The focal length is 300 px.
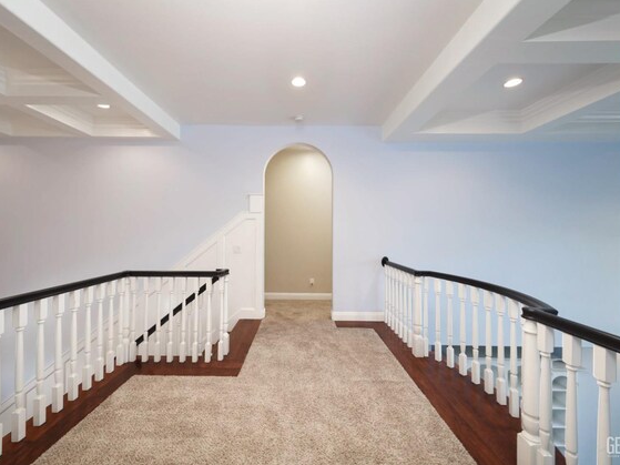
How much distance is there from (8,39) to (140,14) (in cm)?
116

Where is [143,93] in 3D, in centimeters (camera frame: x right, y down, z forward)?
(-180, -150, 318)

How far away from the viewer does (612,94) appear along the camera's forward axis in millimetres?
2929

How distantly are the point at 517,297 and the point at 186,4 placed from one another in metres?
2.80

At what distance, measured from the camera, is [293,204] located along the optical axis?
577cm

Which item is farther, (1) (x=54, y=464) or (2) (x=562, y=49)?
(2) (x=562, y=49)

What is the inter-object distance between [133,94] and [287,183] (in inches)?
123

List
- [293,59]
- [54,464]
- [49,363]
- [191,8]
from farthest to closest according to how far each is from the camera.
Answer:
[49,363] → [293,59] → [191,8] → [54,464]

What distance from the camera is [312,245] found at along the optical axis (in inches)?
230

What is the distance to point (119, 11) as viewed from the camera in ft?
6.45

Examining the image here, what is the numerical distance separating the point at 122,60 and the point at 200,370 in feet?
9.07

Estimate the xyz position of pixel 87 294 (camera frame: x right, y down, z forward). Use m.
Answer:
(-1.75, 0.49, 2.29)

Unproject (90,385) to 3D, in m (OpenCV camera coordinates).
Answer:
(-1.68, 1.17, 2.23)

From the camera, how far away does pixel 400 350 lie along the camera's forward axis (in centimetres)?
316

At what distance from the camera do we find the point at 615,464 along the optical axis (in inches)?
102

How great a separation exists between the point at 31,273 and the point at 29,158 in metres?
1.64

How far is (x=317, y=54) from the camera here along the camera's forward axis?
2.53 m

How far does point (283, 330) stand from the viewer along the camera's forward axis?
375cm

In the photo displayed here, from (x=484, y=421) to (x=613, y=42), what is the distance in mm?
2591

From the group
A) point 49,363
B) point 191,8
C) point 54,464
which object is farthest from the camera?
point 49,363

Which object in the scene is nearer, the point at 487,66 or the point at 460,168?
the point at 487,66

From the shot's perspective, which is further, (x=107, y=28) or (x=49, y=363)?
(x=49, y=363)

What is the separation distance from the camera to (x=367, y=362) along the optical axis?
9.23ft
